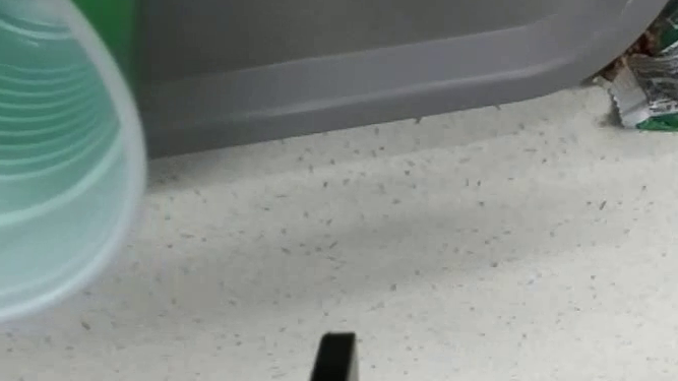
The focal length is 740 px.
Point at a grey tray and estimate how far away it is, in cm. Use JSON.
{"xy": [332, 22], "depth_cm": 24.8}
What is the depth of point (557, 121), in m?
0.287
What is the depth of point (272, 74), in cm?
25.3
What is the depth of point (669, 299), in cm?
35.7
